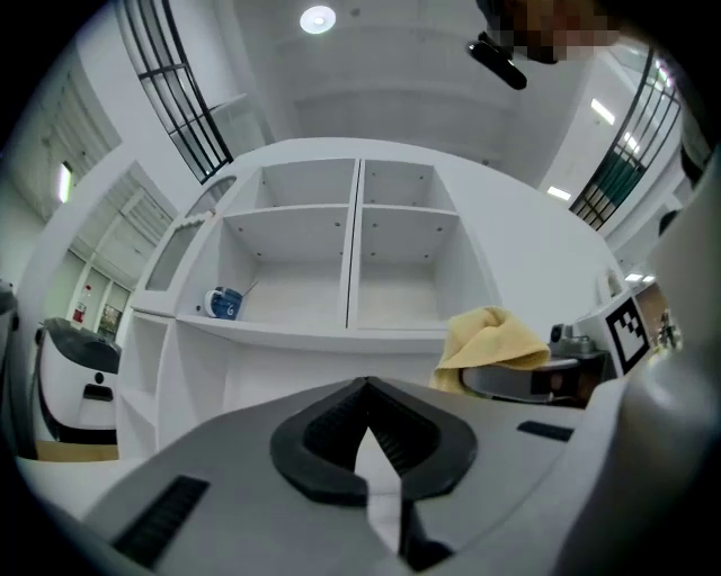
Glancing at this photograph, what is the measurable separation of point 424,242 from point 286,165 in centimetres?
59.8

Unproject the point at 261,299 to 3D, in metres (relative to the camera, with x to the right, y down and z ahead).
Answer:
(-0.348, 0.036, 0.539)

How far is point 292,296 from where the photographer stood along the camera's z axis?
0.543 metres

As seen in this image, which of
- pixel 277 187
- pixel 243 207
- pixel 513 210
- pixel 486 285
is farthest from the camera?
pixel 513 210

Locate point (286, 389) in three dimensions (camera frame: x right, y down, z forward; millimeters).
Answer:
(-224, 298, 437)

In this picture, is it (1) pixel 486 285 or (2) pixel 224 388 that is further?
(2) pixel 224 388

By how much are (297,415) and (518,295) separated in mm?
820

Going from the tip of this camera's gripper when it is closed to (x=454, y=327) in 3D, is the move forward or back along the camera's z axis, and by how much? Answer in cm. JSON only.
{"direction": "forward", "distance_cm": 5.6}

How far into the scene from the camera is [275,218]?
425mm

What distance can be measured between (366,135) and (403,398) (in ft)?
13.334

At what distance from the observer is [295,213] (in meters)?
0.413

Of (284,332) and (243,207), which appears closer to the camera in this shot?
(284,332)

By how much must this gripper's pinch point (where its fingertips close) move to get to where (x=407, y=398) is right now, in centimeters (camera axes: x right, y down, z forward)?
(1.5, 0.2, -3.3)

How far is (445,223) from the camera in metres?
0.421

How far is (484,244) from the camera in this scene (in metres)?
0.655

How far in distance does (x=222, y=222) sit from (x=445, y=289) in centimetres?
70.5

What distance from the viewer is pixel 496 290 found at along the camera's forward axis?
0.943ft

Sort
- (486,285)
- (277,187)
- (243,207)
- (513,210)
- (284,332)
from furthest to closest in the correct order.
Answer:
(513,210) → (277,187) → (243,207) → (486,285) → (284,332)

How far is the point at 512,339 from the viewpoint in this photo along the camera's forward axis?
109mm

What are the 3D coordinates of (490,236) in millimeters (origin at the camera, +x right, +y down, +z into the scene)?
(608, -251, 678)

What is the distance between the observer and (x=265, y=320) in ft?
1.659

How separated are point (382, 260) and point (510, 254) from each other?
615 mm

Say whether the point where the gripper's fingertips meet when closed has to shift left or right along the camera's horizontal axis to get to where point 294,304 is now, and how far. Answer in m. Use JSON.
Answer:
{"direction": "left", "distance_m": 0.229}

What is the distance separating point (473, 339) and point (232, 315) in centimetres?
47.7

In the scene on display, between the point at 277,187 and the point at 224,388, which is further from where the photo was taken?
the point at 277,187

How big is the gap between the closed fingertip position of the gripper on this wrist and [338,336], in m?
0.154

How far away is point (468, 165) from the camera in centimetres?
106.0
